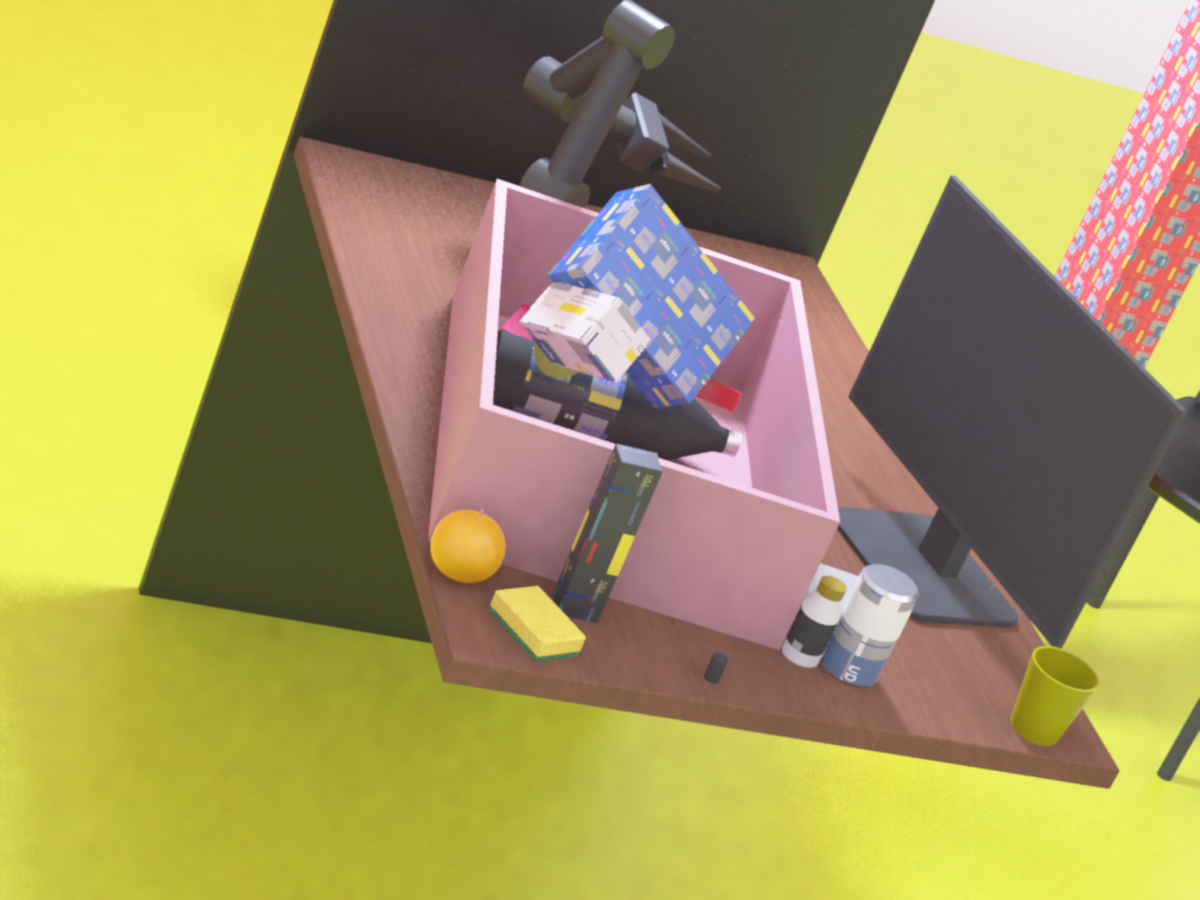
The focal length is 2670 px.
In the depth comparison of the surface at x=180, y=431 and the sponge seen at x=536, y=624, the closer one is the sponge seen at x=536, y=624.
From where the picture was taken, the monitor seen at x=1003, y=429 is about 10 ft away.
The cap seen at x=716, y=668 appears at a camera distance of 9 ft.
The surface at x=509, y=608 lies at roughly 9 ft from the camera.
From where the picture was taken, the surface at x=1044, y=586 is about 10 ft away.
